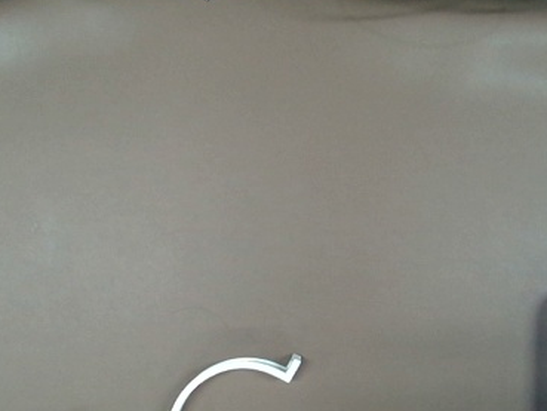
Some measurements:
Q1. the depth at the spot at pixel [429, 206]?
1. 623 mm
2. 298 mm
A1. 1

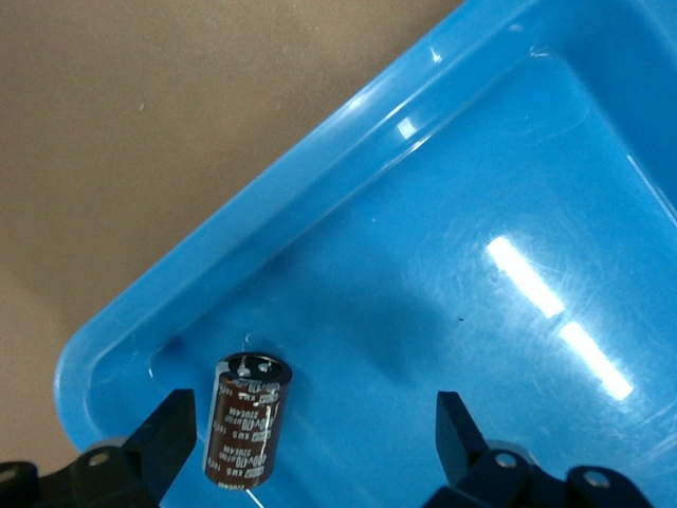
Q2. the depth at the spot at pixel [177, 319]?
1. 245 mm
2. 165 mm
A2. 2

